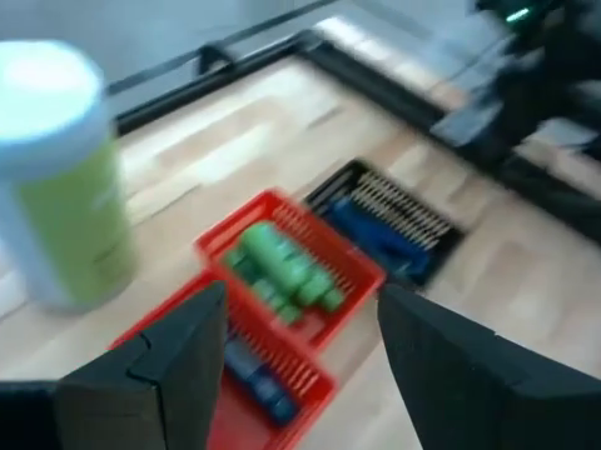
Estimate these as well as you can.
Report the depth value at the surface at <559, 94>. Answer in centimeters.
The surface at <559, 94> sits about 50.9 centimeters away.
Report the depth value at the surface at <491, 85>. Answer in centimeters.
The surface at <491, 85> sits about 55.8 centimeters away.
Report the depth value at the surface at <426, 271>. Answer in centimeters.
The surface at <426, 271> sits about 45.8 centimeters away.
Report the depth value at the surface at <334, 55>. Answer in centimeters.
The surface at <334, 55> sits about 70.1 centimeters away.
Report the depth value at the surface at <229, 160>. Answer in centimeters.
The surface at <229, 160> sits about 52.7 centimeters away.
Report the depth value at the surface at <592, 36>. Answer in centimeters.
The surface at <592, 36> sits about 45.7 centimeters away.
